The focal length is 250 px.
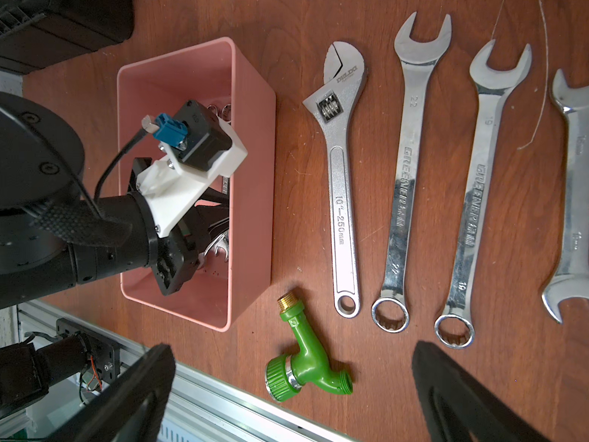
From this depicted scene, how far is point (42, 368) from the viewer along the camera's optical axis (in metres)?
0.396

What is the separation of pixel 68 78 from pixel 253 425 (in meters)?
0.605

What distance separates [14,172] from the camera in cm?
12.3

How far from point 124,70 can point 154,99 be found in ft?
0.129

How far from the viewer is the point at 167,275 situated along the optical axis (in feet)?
0.708

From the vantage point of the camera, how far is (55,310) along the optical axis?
519 millimetres

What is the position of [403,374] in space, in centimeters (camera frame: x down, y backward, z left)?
(13.3, -23.6, -10.3)

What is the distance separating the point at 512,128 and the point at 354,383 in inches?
9.97

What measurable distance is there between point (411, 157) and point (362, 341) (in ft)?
0.557

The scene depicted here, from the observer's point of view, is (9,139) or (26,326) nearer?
(9,139)

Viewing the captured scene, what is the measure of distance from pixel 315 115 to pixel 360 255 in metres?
0.133

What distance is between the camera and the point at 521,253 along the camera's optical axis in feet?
0.622

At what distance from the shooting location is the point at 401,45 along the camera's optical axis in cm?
20.9

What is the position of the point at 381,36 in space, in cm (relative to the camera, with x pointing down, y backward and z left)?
(-15.3, -22.1, -7.8)

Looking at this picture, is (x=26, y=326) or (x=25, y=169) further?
(x=26, y=326)

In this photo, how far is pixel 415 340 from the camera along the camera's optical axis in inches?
9.02

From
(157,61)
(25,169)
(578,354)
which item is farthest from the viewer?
(157,61)

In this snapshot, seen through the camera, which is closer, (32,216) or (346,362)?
(32,216)

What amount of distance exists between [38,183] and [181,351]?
0.314m

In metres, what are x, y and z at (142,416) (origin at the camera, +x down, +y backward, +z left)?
(0.055, -0.078, 0.046)

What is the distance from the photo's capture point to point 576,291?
17.5cm

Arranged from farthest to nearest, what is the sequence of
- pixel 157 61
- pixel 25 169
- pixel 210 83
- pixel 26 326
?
1. pixel 26 326
2. pixel 210 83
3. pixel 157 61
4. pixel 25 169

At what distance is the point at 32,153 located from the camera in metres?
0.131
